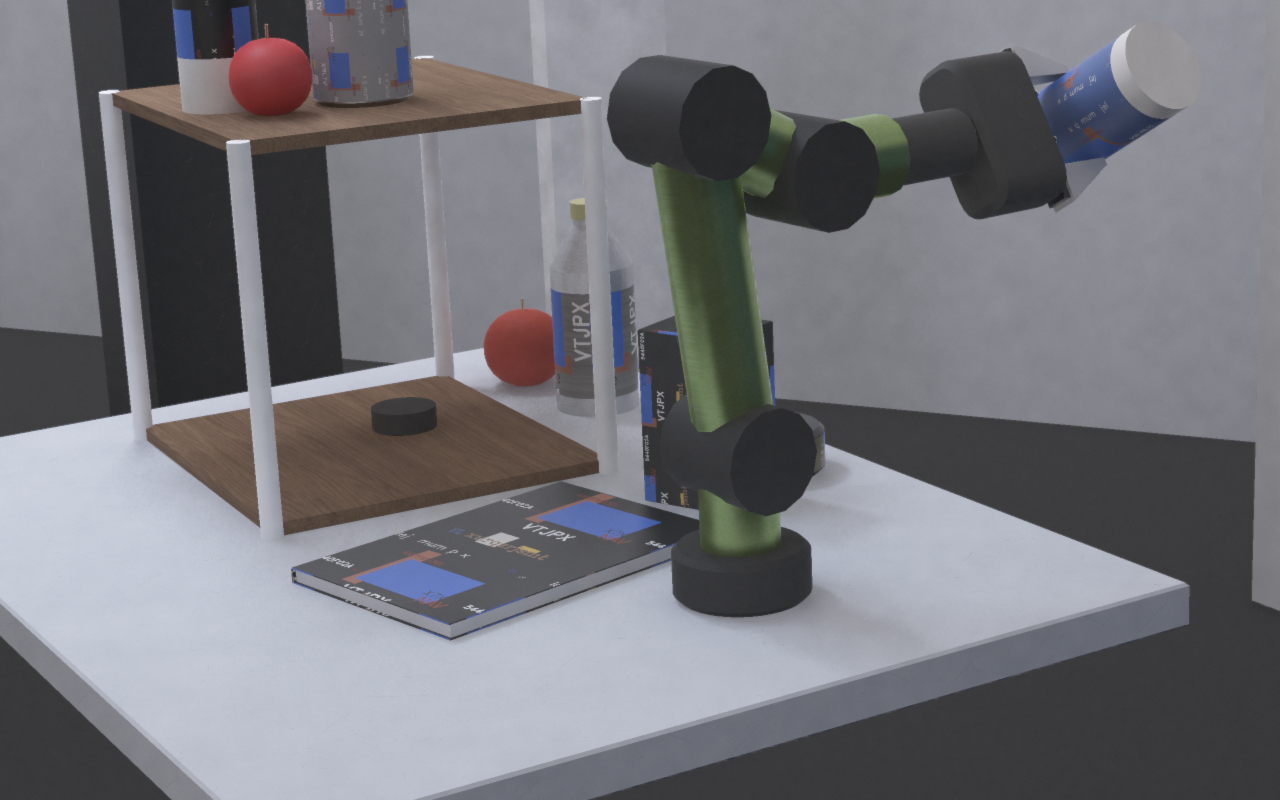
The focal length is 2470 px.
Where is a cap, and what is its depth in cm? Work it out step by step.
Pixel: (404, 416)
Edges: (371, 416), (436, 416)
Span in pixels = 436 - 371 = 65 px
Physical span ~ 5.1 cm
Depth = focal length * physical span / span in pixels = 2470 * 5.1 / 65 = 193.8 cm
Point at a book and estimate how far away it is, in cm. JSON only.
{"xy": [499, 559], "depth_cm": 164.7}
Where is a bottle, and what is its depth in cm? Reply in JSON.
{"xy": [578, 322], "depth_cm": 199.4}
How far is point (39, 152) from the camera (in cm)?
563.8
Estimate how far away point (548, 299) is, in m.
3.424
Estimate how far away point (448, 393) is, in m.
2.064
